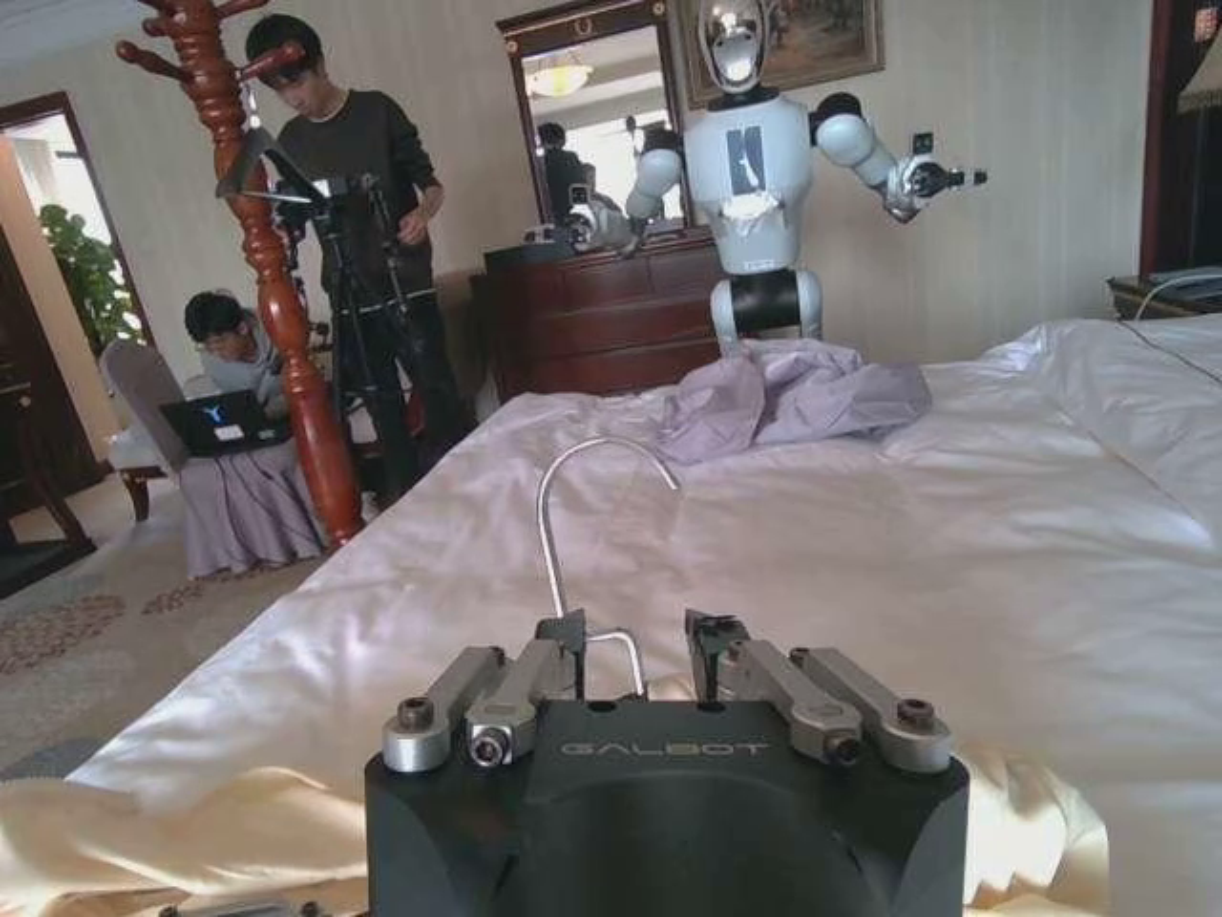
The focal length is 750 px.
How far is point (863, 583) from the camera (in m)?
0.73
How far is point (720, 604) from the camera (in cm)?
74.2
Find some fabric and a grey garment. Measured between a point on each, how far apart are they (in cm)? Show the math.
Fabric: at (249, 497), depth ≈ 273.5 cm
Grey garment: at (787, 390), depth ≈ 124.2 cm
Difference in the image plane ≈ 162.2 cm
Depth difference = 273.5 − 124.2 = 149.3 cm
Distance = √(difference in the image plane² + depth difference²) = √(162.2² + 149.3²) = 220.5 cm
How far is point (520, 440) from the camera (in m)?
1.47
